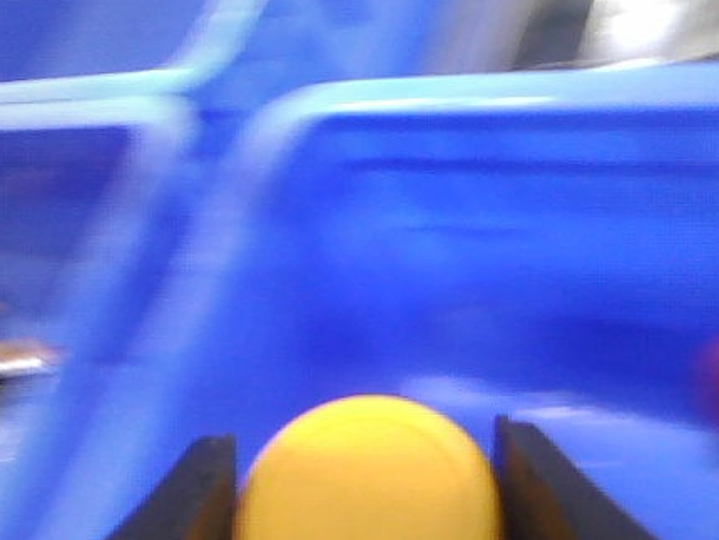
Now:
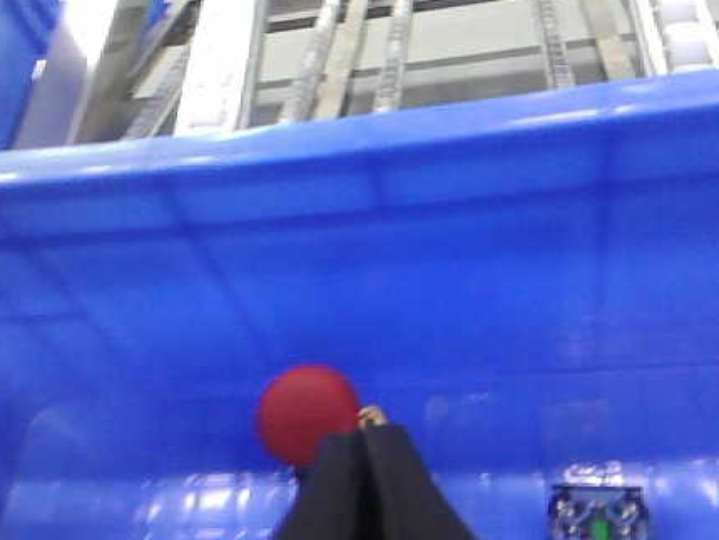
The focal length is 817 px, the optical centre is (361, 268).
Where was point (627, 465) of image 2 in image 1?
out of view
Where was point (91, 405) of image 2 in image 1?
[503, 308]
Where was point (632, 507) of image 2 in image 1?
out of view
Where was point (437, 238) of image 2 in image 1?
out of view
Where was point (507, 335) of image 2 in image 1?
out of view
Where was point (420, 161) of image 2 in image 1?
out of view
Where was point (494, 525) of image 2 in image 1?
out of view
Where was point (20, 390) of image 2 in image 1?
[443, 286]
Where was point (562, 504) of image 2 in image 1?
out of view
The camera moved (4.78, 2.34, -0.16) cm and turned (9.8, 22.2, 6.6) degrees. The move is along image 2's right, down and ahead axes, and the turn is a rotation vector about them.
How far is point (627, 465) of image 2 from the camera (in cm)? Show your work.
Match in image 1: out of view, so can't triangulate
Estimated depth ≈ 32.2 cm
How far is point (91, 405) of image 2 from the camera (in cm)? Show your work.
Match in image 1: (503, 308)
Lens distortion: small
Without the rotation = (503, 308) rotated by (-9.8, -22.2, -6.6) degrees = (194, 454)
Shift in x = 194 − 91 = 103 px
Pixels from centre = 194 − 361 = -167 px
Depth = (focal length × move right − pixels from centre × move ahead) ÷ shift = (817 × 4.78 − (-167) × (-0.16)) ÷ 103 = (3905.26 − 26.72) ÷ 103 = 3878.54 ÷ 103 = 37.7 cm
